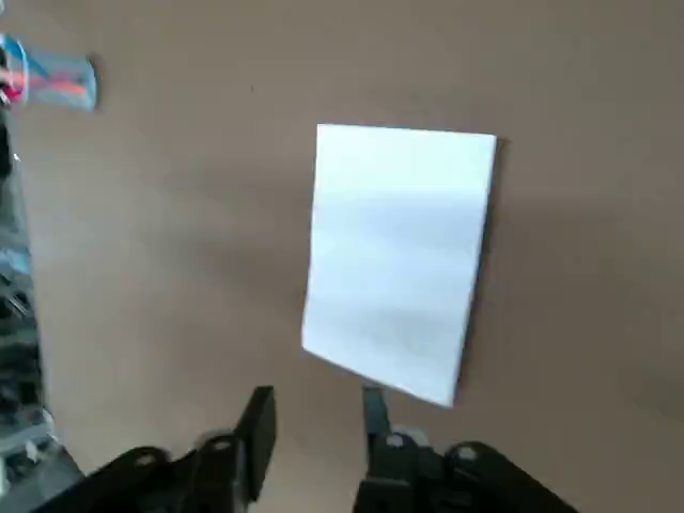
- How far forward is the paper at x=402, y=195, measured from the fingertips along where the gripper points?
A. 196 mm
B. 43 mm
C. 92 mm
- A
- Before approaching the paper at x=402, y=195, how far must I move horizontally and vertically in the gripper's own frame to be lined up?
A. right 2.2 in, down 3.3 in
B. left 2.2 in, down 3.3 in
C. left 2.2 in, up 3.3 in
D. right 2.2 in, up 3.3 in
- D
